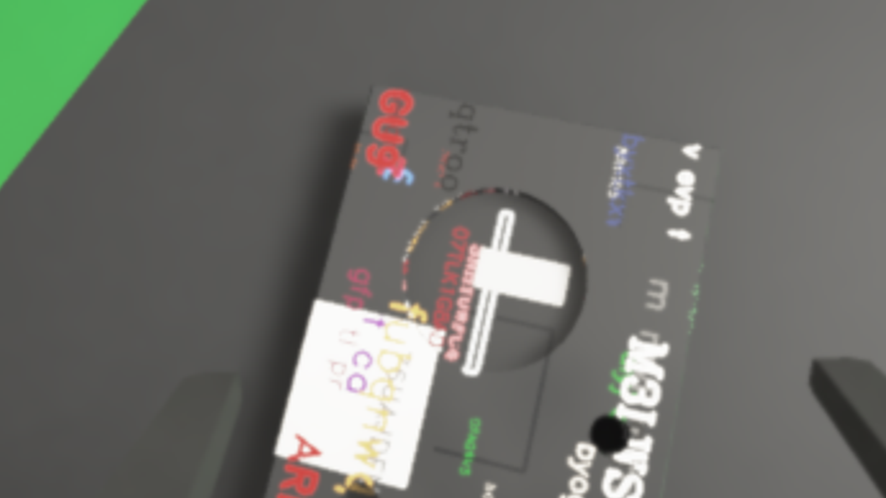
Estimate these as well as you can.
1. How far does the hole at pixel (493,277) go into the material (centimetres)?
About 0.4 cm
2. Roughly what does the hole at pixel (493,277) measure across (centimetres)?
About 4.2 cm
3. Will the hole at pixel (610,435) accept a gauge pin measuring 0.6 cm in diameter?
Yes
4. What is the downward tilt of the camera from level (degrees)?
About 79°
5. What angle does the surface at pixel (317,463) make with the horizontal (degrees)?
About 0°
